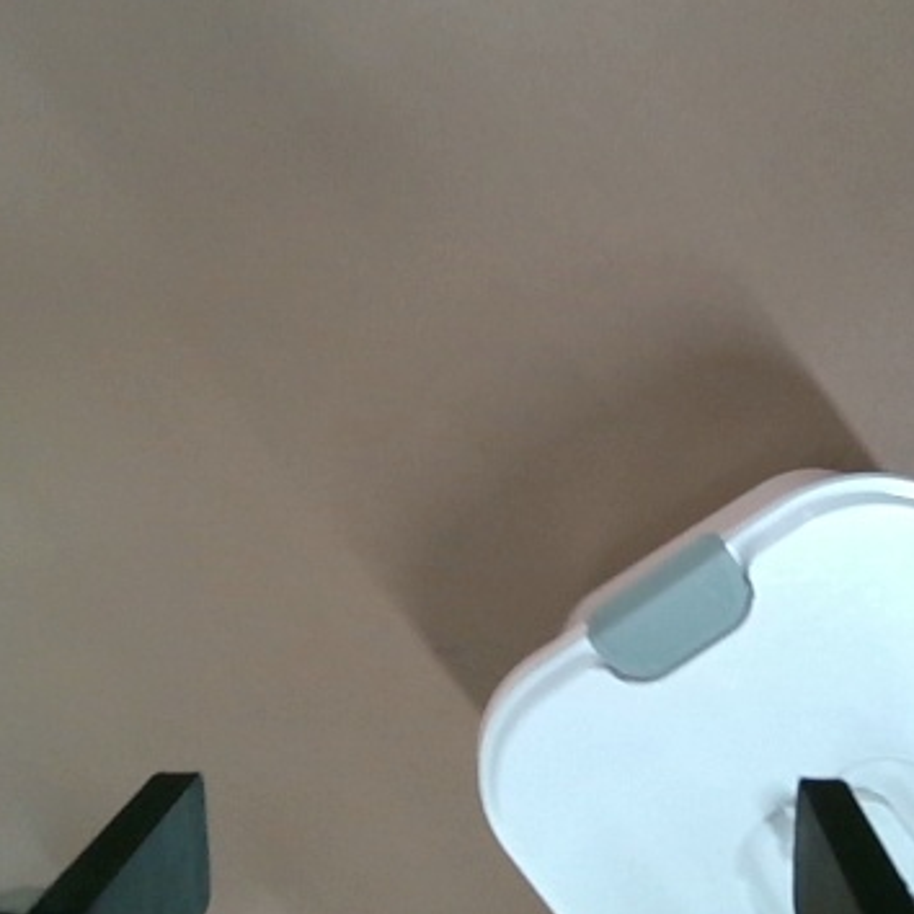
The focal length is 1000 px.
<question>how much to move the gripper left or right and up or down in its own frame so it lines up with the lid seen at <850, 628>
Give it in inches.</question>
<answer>Move 4.8 in right and 1.0 in down.</answer>
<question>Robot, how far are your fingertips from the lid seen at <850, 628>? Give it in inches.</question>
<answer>It measures 9.9 in.</answer>
